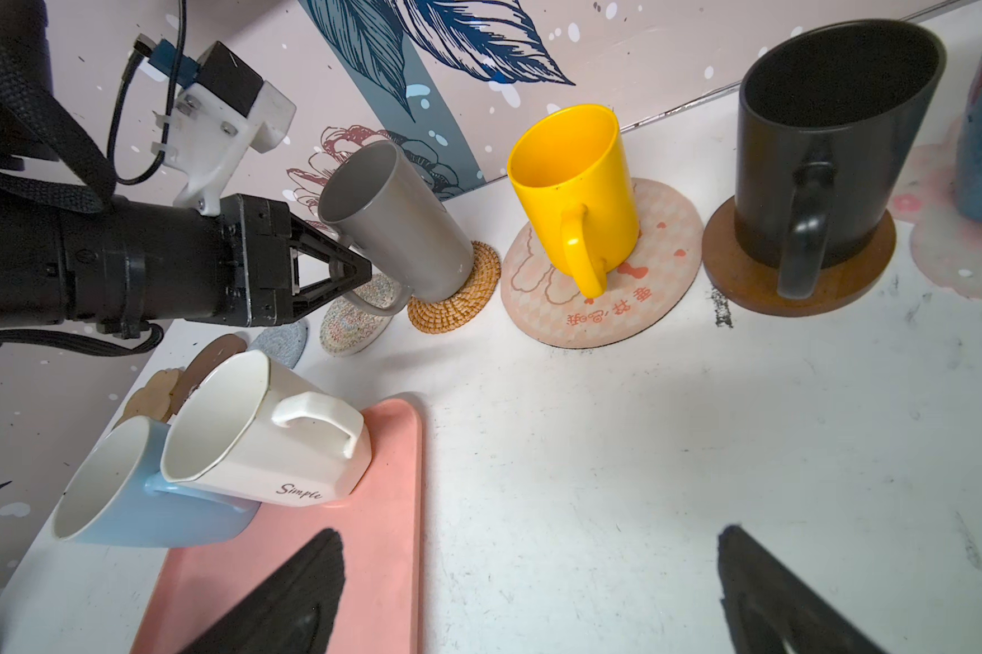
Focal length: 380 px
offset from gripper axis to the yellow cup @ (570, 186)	Right: 0.028m, up: 0.056m
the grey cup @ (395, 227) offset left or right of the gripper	Left: 0.100m
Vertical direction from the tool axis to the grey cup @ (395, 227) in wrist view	Up
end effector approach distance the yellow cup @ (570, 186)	0.188m
